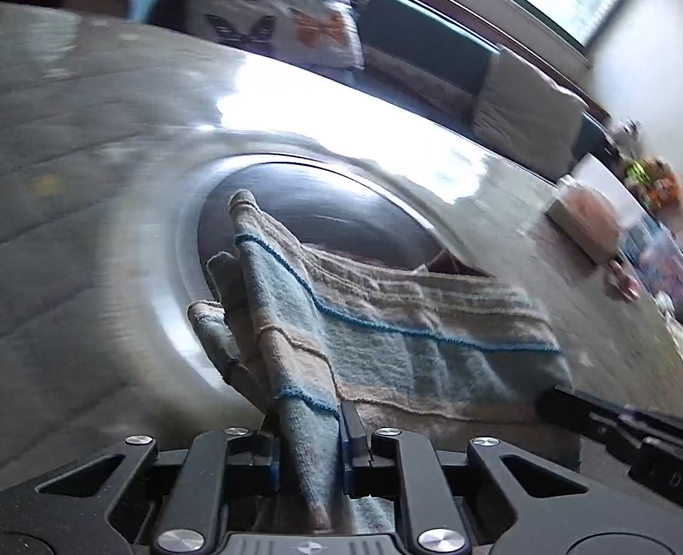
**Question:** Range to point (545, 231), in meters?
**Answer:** Maybe 0.560 meters.

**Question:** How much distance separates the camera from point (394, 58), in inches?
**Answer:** Around 68.7 inches.

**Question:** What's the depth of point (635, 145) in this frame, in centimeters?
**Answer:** Point (635, 145) sits about 216.2 centimeters away.

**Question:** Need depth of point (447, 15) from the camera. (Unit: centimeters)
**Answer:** I'd estimate 195.6 centimeters.

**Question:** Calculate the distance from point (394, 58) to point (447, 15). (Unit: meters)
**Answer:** That's roughly 0.556 meters.

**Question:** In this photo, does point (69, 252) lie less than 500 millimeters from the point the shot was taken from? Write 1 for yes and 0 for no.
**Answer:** 1

